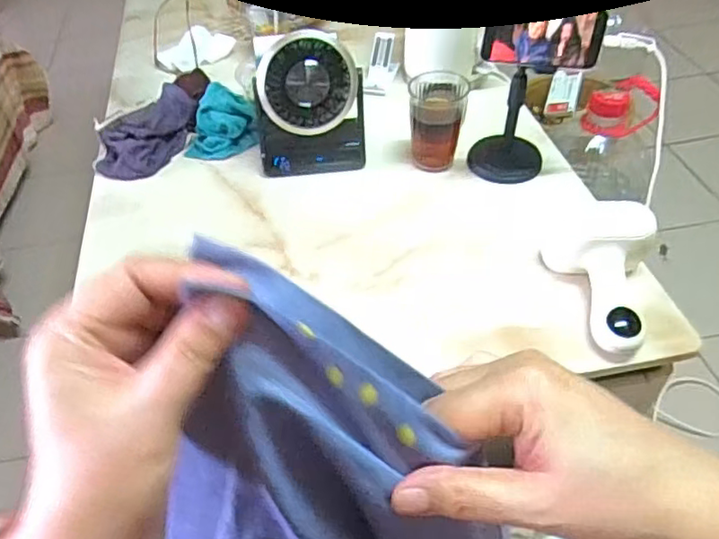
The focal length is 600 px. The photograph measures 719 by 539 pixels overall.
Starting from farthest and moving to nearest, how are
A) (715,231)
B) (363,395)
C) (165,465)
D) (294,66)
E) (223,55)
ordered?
(715,231) → (223,55) → (294,66) → (363,395) → (165,465)

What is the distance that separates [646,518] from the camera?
239mm

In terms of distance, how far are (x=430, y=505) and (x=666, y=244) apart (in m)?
1.365

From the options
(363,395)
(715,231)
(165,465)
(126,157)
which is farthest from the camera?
(715,231)

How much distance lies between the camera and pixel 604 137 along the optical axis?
1.135 m

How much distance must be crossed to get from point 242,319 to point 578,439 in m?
0.140

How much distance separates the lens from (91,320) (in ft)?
0.746

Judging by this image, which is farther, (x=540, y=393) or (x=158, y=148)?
(x=158, y=148)

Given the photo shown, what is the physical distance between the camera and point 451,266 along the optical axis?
0.819 metres

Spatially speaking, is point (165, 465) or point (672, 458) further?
point (672, 458)

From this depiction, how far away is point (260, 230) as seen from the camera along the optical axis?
2.805 ft

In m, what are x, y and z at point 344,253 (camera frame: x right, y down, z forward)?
(-0.022, -0.022, 0.837)

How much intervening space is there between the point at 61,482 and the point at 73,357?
1.84 inches

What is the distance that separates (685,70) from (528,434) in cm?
232.9

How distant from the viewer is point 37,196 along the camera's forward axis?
166.2 centimetres

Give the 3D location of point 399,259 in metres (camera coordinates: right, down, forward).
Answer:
(0.054, -0.014, 0.833)

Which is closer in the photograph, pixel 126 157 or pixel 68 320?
pixel 68 320

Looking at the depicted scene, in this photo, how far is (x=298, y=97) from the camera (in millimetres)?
877

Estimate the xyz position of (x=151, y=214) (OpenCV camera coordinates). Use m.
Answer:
(-0.306, -0.081, 0.867)

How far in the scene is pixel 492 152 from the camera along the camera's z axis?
928 millimetres

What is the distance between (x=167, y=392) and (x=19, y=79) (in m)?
1.835

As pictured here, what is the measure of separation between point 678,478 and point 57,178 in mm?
1876

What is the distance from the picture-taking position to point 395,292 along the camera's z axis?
2.624 feet
